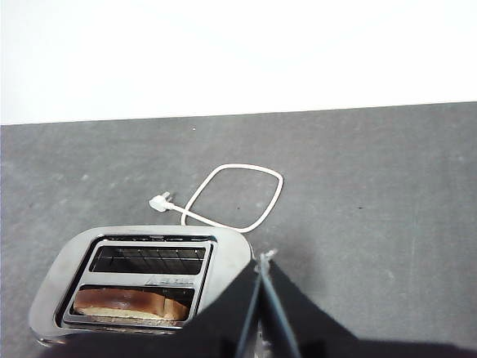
(1) What two moves in the plane perpendicular to the gripper's axis would put the TCP in line with the bread, in cm? Leave out the unit. Use signs: + is left and down.
Solution: (15.7, 15.6)
(2) whats the distance gripper tips -> the toaster
Report lengths in cm. Leave out the unit.
Solution: 36.0
(3) What advance is still needed to bring the fingertips level with the bread, in cm? Leave out the unit.
Solution: 18.4
